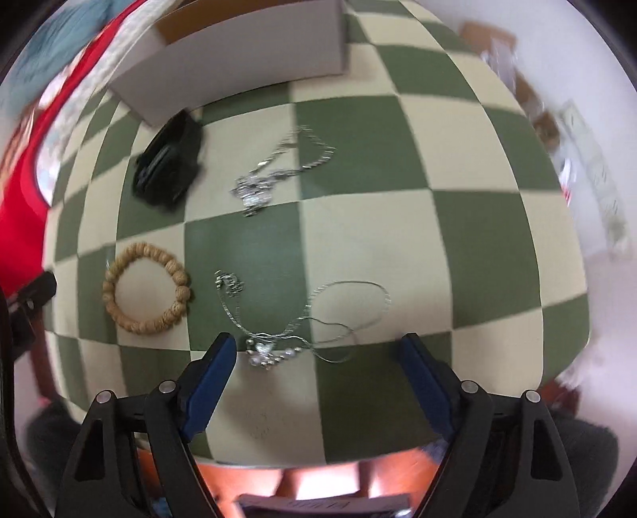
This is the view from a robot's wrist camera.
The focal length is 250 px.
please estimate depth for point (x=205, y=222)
Somewhere near 0.131 m.
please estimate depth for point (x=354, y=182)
Somewhere near 0.125 m.
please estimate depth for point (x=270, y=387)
Somewhere near 0.116 m.
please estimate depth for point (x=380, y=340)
Somewhere near 0.114 m.
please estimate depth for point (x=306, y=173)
Somewhere near 0.128 m.
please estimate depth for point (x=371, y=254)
Somewhere near 0.120 m.
